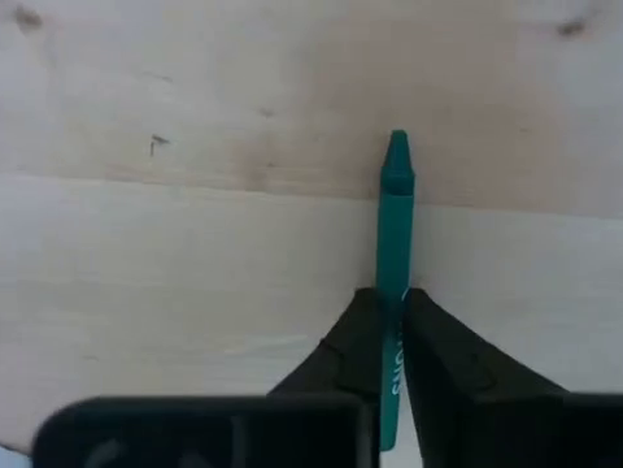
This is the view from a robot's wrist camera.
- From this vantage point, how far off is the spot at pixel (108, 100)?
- roughly 87 millimetres
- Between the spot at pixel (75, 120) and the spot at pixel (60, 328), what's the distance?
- roughly 53 millimetres
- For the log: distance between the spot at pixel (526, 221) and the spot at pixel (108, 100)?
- roughly 88 millimetres
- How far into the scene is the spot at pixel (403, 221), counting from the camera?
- roughly 88 millimetres
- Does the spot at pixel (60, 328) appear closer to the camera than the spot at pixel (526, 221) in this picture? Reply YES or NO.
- NO
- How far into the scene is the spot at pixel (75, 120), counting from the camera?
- roughly 89 millimetres
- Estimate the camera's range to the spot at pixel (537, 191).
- roughly 80 millimetres
